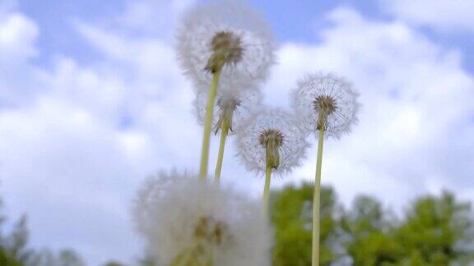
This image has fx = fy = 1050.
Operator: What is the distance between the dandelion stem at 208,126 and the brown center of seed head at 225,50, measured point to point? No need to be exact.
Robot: About 5 centimetres.
